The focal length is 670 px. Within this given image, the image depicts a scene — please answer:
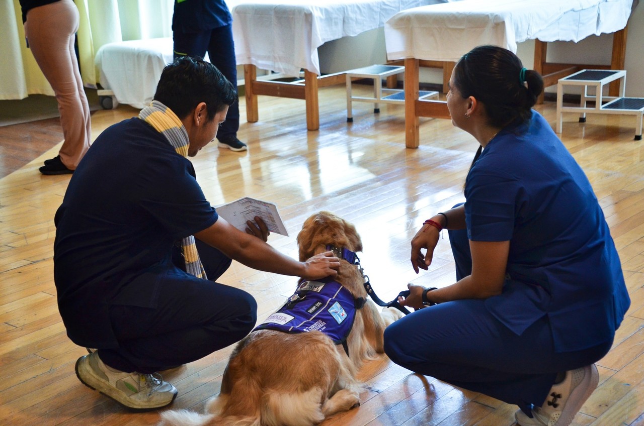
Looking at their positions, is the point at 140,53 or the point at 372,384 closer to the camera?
the point at 372,384

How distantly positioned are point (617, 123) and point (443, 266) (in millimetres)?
2872

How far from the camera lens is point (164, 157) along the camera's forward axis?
1.61m

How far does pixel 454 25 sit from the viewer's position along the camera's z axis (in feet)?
12.8

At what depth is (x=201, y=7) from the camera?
4.13m

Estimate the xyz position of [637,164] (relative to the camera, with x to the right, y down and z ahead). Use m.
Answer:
(1.79, -0.28, 3.80)

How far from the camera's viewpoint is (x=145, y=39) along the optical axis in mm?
6398

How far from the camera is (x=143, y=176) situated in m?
1.59

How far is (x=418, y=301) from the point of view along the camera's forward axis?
180cm

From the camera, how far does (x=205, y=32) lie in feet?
13.9

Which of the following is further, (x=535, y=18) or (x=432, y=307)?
(x=535, y=18)

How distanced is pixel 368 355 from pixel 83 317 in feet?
2.71

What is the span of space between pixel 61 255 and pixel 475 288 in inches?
40.2

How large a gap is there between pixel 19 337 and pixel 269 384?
3.61 feet

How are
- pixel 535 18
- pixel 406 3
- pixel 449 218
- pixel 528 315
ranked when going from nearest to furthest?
pixel 528 315
pixel 449 218
pixel 535 18
pixel 406 3

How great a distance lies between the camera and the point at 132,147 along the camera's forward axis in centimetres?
161

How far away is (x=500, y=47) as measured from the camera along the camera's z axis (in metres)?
1.51

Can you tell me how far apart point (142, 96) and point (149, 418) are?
4528mm

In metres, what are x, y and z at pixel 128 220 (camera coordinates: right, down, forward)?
(-0.48, 0.02, 1.64)

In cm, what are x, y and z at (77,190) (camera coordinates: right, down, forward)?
(-60, -6, 164)

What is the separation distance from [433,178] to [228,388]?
2355 mm

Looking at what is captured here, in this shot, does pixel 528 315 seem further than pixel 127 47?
No

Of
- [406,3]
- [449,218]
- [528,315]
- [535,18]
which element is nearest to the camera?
[528,315]
